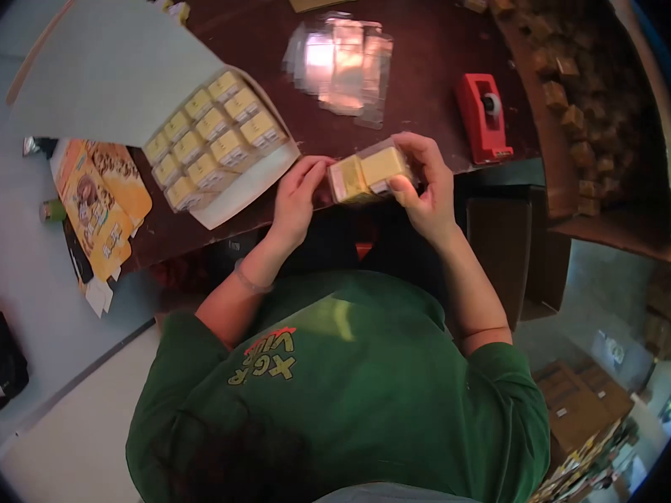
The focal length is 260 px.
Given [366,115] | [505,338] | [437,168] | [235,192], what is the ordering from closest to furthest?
[437,168]
[505,338]
[366,115]
[235,192]

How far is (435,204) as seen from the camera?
0.26 meters

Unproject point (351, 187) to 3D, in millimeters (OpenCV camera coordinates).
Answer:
(18, -69, 273)

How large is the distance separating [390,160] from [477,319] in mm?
265

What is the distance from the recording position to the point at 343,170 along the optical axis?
0.28 metres

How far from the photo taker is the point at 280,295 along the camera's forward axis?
15.49 inches

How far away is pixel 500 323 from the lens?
34.5 centimetres

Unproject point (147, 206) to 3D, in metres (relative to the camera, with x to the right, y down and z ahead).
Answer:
(-0.397, -0.095, 0.433)

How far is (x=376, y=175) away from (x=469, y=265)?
178mm

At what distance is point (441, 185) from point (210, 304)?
34.7cm

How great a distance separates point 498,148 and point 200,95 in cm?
47.5

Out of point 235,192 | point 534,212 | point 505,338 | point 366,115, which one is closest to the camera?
point 505,338

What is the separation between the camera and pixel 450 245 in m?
0.30

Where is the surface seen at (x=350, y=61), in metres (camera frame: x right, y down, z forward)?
(0.030, -0.323, 0.352)

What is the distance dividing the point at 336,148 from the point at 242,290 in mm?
268

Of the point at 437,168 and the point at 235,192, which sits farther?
the point at 235,192

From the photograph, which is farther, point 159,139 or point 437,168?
point 159,139

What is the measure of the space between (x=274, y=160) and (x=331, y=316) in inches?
11.96

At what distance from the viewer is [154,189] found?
0.43m

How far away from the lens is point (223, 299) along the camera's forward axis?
34.6 cm

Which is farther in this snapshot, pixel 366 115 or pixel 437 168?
pixel 366 115

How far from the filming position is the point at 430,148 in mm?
241

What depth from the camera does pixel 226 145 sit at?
327 millimetres
